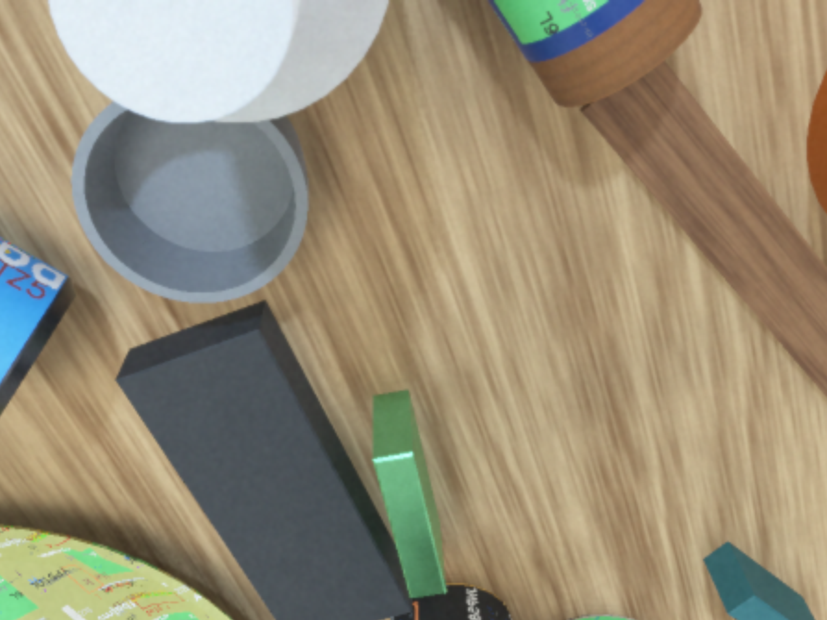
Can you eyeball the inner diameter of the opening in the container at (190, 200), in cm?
5.9
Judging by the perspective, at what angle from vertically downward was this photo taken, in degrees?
29
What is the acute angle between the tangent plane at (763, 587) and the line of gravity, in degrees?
0
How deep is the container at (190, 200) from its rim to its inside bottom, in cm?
2.4
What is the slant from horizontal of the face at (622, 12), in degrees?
7
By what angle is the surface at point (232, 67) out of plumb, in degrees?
90
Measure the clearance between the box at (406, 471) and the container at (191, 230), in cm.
6.7
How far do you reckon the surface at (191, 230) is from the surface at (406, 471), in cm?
10.4
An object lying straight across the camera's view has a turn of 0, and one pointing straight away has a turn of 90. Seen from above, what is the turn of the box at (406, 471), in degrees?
79
